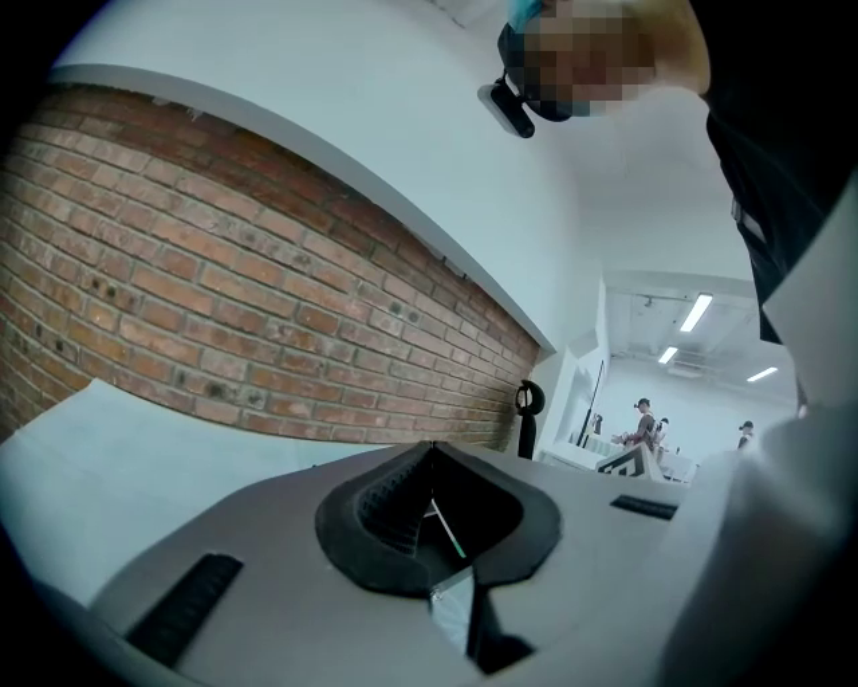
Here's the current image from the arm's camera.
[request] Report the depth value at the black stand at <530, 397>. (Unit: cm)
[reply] about 100.0 cm
